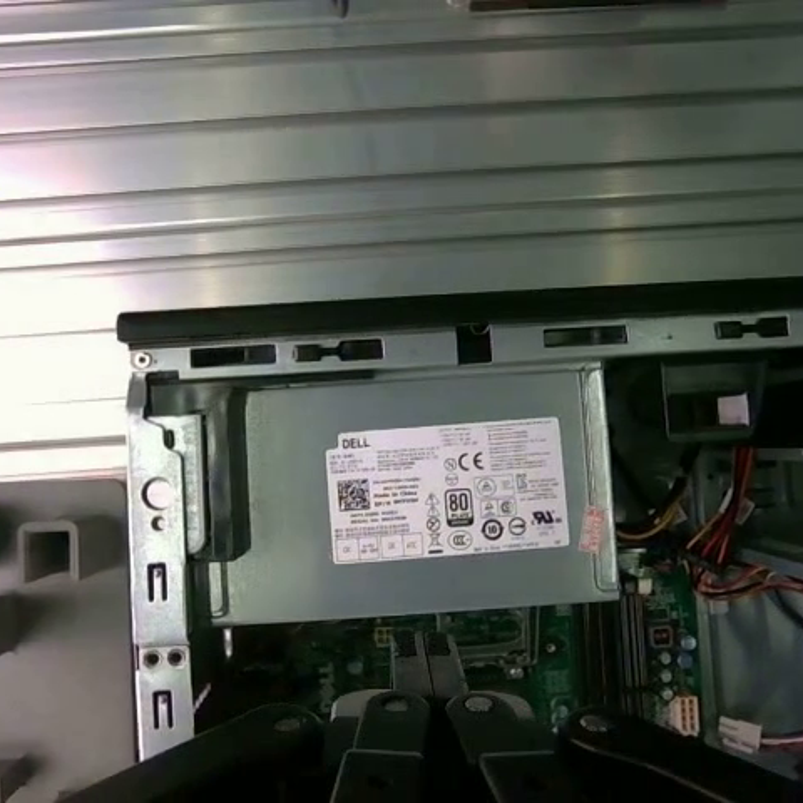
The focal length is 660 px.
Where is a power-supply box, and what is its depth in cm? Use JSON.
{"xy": [414, 501], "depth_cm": 21.6}
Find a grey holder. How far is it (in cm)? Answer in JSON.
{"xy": [10, 628], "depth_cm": 35.7}
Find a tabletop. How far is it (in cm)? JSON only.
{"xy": [380, 201], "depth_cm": 38.5}
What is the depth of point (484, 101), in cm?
38.9
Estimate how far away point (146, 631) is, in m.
0.20
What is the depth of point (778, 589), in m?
0.35
